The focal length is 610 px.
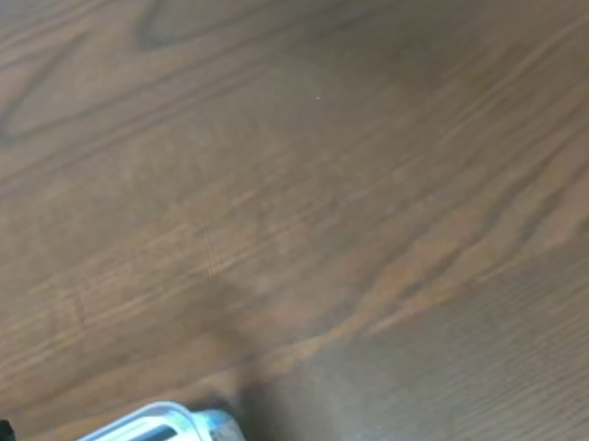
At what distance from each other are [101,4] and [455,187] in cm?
29.0

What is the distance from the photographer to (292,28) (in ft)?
1.395

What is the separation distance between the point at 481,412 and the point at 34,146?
35.5 centimetres

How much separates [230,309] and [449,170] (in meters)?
0.166

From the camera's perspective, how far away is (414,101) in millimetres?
397

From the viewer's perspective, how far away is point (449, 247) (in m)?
0.373

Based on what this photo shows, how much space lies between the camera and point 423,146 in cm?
39.0

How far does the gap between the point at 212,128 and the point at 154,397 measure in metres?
0.184

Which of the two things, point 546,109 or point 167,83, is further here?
point 167,83

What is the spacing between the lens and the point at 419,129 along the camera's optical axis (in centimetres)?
39.3

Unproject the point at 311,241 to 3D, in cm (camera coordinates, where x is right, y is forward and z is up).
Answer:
(1.1, 39.2, -1.4)

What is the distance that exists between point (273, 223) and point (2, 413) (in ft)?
0.738

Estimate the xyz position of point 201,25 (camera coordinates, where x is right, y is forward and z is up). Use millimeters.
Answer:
(-66, 440, 138)

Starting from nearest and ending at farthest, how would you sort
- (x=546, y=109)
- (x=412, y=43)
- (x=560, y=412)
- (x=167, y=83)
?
(x=560, y=412) → (x=546, y=109) → (x=412, y=43) → (x=167, y=83)

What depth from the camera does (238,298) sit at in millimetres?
394

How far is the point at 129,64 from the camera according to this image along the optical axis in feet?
1.460

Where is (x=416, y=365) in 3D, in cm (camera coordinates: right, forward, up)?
(7.4, 36.3, -8.8)

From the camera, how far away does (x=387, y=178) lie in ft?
1.280

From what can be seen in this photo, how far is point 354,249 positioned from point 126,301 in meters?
0.157

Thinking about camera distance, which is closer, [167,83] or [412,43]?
[412,43]

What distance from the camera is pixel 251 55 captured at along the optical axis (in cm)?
42.7

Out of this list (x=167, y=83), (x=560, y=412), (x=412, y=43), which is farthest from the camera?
(x=167, y=83)

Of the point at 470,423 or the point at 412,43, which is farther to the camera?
the point at 412,43
